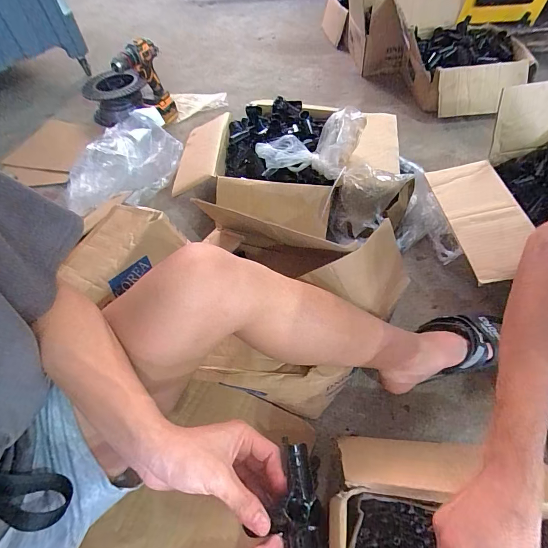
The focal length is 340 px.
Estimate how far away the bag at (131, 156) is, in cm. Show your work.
Edges: (73, 211), (167, 131)
Actual span: about 34.1 cm
Span in pixels = sqrt((167 - 73)^2 + (211 - 131)^2) = 123 px
Depth = focal length * actual span / span in pixels = 340 * 34.1 / 123 = 94.3 cm
